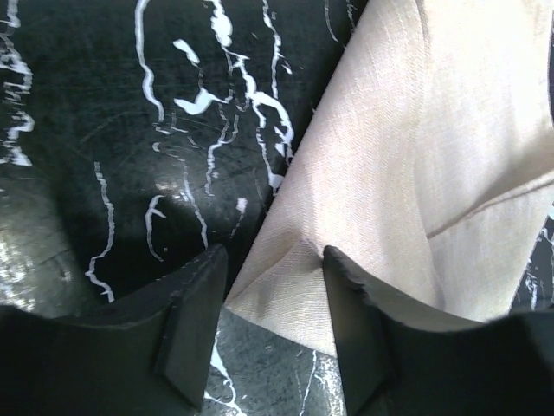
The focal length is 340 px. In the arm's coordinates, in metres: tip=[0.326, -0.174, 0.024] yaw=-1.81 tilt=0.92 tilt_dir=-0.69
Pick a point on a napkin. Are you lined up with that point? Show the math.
Napkin: at (407, 173)
Going straight down, the gripper lands at: (261, 250)
Offset right in the image ≈ 0.095 m
Offset up in the image ≈ 0.039 m
Image right, in the arm's axes = (cos(yaw), sin(yaw)) = (cos(-1.81), sin(-1.81)) = (-0.237, -0.972)
Image up, in the arm's axes = (-sin(yaw), cos(yaw)) = (0.972, -0.237)
Move = offset right * image right + offset up * image up = 0.095 * (-0.237, -0.972) + 0.039 * (0.972, -0.237) = (0.015, -0.102) m
New position = tip + move = (0.326, -0.174) + (0.015, -0.102) = (0.341, -0.276) m
Distance to move = sqrt(0.015^2 + (-0.102)^2) = 0.103 m
Lined up (within 0.02 m)? 0.103 >= 0.02, so no
